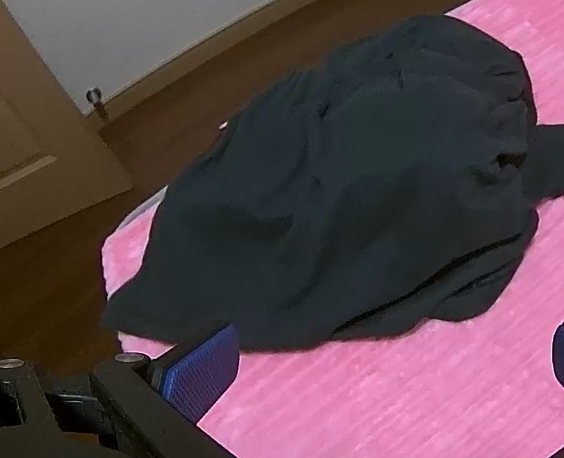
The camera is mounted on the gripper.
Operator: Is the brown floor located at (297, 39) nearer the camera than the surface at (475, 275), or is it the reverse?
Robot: The surface at (475, 275)
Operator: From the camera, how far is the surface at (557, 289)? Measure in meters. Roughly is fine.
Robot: About 0.48 meters
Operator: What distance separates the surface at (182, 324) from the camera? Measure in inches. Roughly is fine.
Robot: About 22 inches
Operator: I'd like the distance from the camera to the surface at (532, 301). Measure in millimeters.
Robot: About 487 millimeters
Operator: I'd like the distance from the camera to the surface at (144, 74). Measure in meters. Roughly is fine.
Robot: About 1.69 meters
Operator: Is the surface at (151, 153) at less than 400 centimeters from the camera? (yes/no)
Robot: Yes
